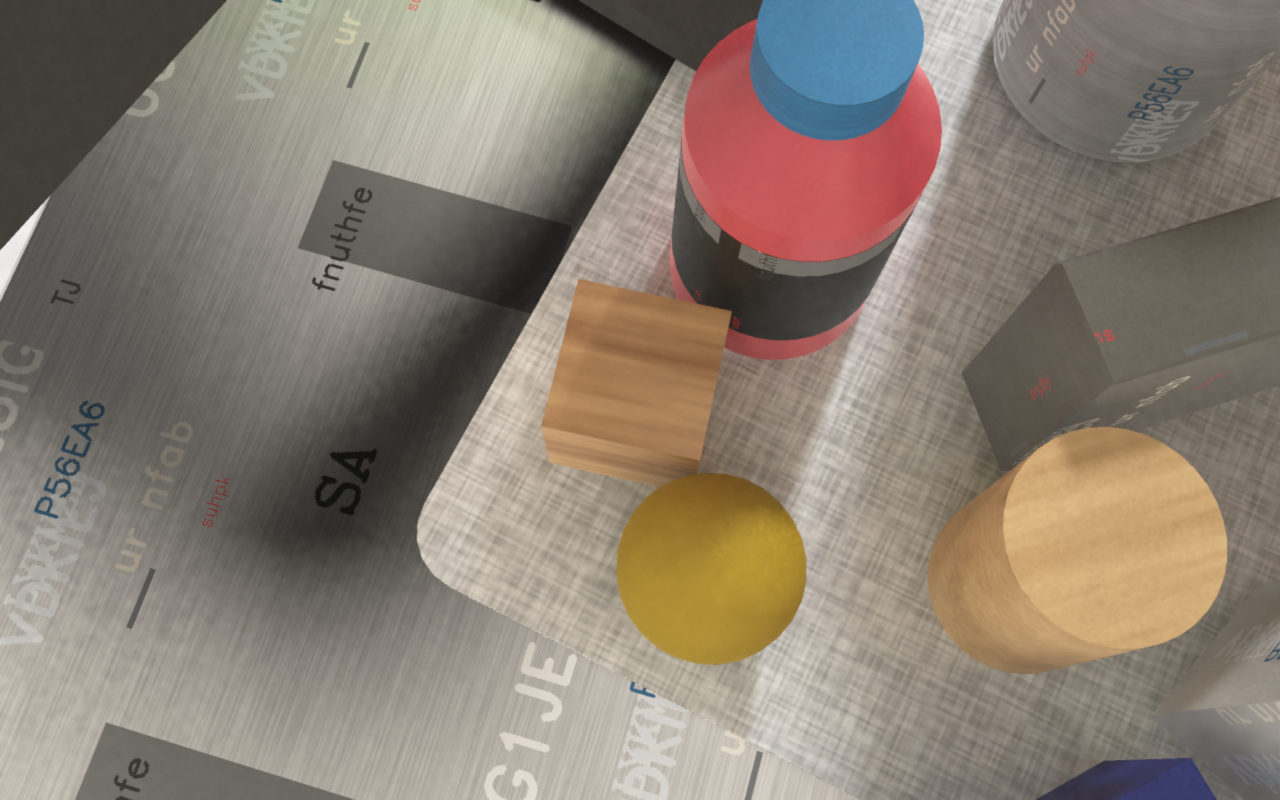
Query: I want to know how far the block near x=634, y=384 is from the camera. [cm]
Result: 28.1 centimeters.
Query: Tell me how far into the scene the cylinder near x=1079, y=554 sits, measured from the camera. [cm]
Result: 24.3 centimeters.
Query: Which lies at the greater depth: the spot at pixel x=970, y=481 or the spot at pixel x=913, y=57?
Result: The spot at pixel x=970, y=481.
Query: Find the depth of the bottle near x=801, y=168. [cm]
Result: 23.8 centimeters.
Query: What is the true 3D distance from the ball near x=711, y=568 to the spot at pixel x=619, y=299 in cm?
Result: 6.6 centimeters.
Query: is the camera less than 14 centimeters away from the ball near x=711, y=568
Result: No.
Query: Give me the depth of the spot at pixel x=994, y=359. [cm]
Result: 29.5 centimeters.
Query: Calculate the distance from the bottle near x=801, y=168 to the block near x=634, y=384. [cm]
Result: 6.7 centimeters.
